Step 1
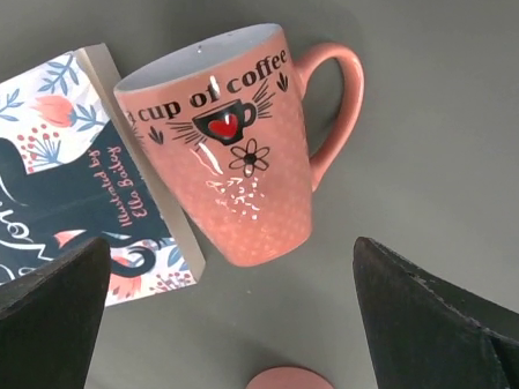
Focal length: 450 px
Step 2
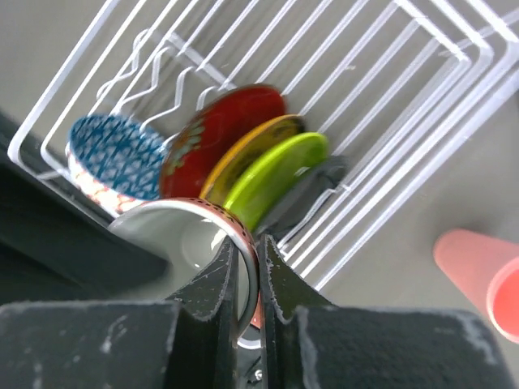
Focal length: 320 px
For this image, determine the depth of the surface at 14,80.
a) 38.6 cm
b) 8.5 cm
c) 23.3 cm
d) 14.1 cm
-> a
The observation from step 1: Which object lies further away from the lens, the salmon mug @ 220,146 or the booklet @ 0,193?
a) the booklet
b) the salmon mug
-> a
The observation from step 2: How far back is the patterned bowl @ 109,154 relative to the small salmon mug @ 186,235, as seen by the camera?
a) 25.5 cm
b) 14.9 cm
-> b
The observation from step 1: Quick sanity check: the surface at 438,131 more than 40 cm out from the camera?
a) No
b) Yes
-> a
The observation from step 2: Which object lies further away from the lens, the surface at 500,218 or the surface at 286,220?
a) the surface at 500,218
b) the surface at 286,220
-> a
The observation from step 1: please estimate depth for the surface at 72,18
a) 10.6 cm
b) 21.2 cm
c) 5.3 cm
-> b
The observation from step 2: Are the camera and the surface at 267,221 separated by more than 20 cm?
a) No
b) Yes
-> b
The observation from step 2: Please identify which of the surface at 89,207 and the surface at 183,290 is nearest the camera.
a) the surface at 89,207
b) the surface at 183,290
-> b
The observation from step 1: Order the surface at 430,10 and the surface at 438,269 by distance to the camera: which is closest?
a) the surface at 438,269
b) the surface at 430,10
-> b
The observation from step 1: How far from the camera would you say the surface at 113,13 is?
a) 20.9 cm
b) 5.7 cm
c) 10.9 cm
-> a
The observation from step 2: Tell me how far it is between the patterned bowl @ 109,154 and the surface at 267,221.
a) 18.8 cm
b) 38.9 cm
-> a
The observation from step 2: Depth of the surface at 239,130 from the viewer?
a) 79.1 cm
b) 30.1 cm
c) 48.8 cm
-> b
